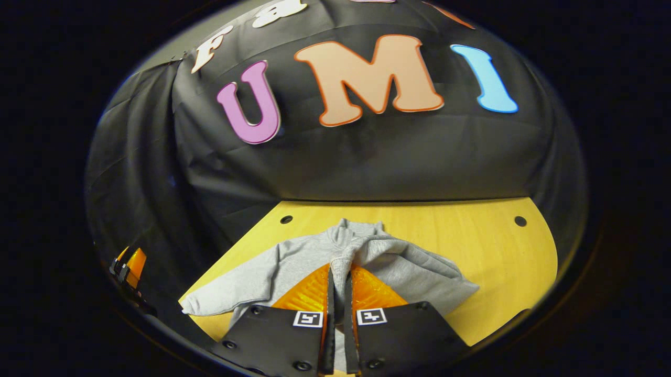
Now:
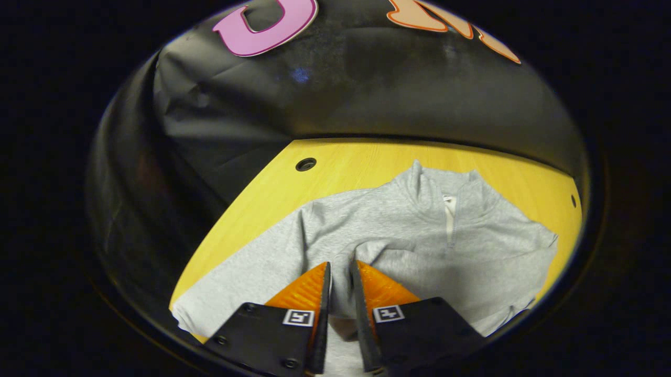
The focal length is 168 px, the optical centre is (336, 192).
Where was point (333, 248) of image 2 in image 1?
[292, 262]
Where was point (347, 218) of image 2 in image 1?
[300, 248]
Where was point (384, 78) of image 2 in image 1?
[327, 166]
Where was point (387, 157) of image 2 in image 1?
[332, 215]
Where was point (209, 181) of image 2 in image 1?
[220, 223]
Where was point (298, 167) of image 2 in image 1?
[281, 221]
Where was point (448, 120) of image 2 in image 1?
[371, 188]
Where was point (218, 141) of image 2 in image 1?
[229, 197]
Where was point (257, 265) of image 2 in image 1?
[253, 269]
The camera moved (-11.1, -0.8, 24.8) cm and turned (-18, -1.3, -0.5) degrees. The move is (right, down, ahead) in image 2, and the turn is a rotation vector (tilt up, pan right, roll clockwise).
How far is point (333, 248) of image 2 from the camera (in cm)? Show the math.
Match in image 1: (292, 262)
Lens distortion: too large to triangulate
Estimated depth ≈ 20.4 cm
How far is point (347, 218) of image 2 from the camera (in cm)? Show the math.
Match in image 1: (300, 248)
Lens distortion: too large to triangulate
Estimated depth ≈ 24.0 cm
